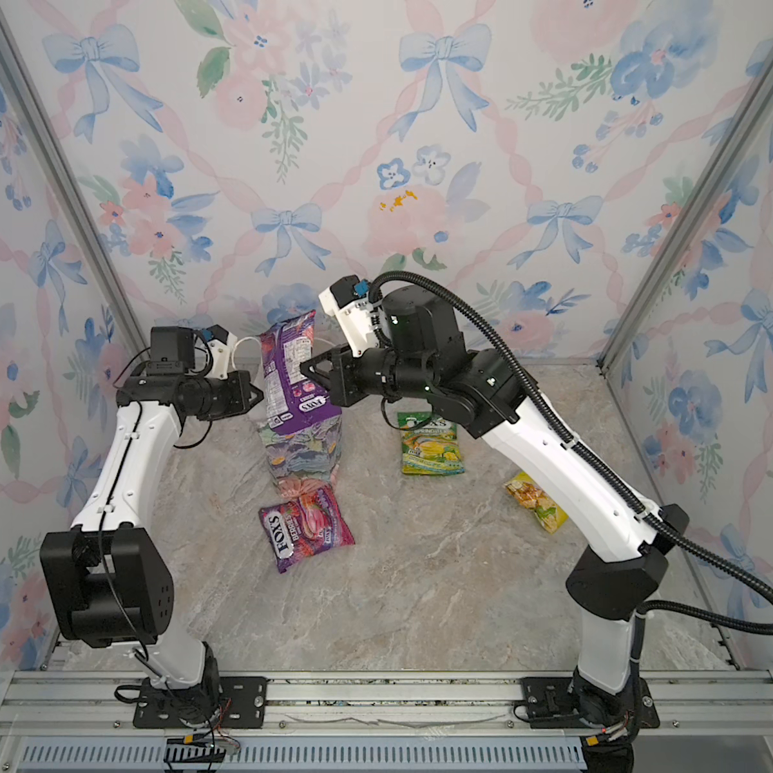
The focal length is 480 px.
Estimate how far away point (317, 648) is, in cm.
81.0
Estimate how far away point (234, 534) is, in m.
0.938
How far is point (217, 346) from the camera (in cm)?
76.6
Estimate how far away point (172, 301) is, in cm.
113.1
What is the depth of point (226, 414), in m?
0.758
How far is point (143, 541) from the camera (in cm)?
44.4
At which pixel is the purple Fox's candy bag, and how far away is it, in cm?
(308, 524), 91.2 cm
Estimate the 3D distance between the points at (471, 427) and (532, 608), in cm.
52.2
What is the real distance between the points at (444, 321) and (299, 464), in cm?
51.0
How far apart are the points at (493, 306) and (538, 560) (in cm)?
58.4
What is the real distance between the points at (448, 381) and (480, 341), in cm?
77.7
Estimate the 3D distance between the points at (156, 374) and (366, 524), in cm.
50.0
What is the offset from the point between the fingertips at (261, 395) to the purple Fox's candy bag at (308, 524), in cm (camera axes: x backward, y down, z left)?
-6.3, 24.2, -7.8
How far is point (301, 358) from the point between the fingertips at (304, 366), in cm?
1.2
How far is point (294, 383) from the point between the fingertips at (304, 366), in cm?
3.3
